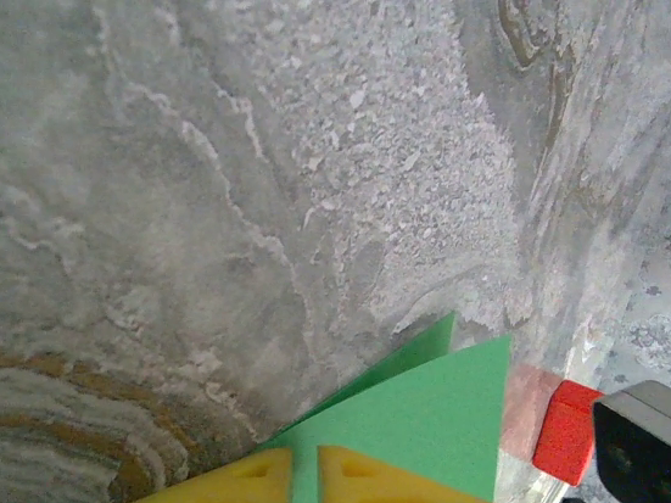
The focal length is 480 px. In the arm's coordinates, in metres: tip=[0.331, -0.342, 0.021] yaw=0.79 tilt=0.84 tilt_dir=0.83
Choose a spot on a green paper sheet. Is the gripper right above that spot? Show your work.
Green paper sheet: pixel (429, 420)
Going straight down, the gripper lands at: (285, 461)
Gap right in the picture: about 0.044 m
Gap up in the picture: about -0.012 m, ignoring height (the point only appears above the landing spot because of the viewpoint)
Picture right, in the arm's axes = (cos(yaw), sin(yaw)) = (cos(0.79), sin(0.79)) = (0.704, 0.710)
Picture up, in the arm's axes = (-sin(yaw), cos(yaw)) = (-0.710, 0.704)
Move = gap right * picture right + gap up * picture up = 0.044 * (0.704, 0.710) + (-0.012) * (-0.710, 0.704) = (0.039, 0.023) m
New position = tip + move = (0.331, -0.342) + (0.039, 0.023) = (0.370, -0.319) m
Distance to move = sqrt(0.039^2 + 0.023^2) = 0.045 m
Lined up (within 0.02 m)? 0.045 >= 0.02, so no
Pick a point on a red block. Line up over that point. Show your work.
Red block: pixel (564, 450)
Going straight down, the gripper lands at: (285, 461)
Gap right in the picture: about 0.247 m
Gap up in the picture: about -0.155 m, ignoring height (the point only appears above the landing spot because of the viewpoint)
Picture right, in the arm's axes = (cos(yaw), sin(yaw)) = (cos(0.79), sin(0.79)) = (0.704, 0.710)
Picture up, in the arm's axes = (-sin(yaw), cos(yaw)) = (-0.710, 0.704)
Move = gap right * picture right + gap up * picture up = 0.247 * (0.704, 0.710) + (-0.155) * (-0.710, 0.704) = (0.284, 0.066) m
New position = tip + move = (0.331, -0.342) + (0.284, 0.066) = (0.615, -0.276) m
Distance to move = sqrt(0.284^2 + 0.066^2) = 0.292 m
Lined up to begin with (within 0.02 m)? 0.292 >= 0.02, so no
